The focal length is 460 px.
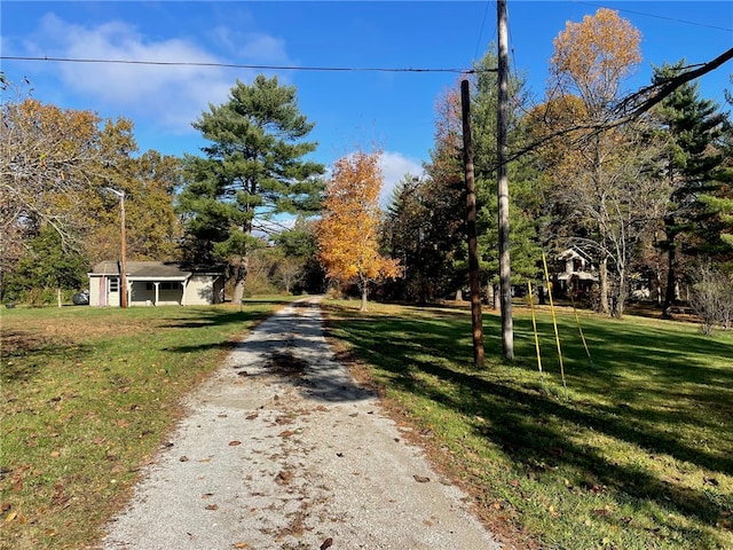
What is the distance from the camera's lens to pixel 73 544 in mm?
3055

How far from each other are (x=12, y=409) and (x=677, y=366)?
12068mm

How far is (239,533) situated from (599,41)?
29.3m

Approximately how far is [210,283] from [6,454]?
31.3 meters

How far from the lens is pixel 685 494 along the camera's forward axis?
4172 millimetres

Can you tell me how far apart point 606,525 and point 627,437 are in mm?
2493

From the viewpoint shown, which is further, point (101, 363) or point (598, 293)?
point (598, 293)

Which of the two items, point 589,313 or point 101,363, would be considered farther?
point 589,313

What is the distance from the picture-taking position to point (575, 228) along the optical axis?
3406 centimetres

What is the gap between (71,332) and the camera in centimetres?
1433

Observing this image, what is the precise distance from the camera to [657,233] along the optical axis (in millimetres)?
36094

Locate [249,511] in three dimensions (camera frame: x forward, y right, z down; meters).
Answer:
(3.55, -0.91, 1.83)

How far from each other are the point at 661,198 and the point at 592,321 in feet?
36.1

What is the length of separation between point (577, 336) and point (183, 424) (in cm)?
1267

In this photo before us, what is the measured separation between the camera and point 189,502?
3.69 metres

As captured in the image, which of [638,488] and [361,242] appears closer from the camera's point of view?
[638,488]

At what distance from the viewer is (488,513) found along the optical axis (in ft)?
12.0

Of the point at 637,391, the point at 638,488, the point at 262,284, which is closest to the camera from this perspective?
the point at 638,488

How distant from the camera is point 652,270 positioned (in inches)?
1515

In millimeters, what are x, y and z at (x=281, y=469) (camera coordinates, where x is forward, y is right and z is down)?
(4387, -814, 1852)

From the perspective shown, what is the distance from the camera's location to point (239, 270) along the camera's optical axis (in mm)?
30875

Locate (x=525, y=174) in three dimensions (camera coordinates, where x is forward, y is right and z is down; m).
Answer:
(27.72, 9.56, -6.04)

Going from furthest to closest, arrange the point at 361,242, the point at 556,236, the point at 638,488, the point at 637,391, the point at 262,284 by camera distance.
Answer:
1. the point at 262,284
2. the point at 556,236
3. the point at 361,242
4. the point at 637,391
5. the point at 638,488
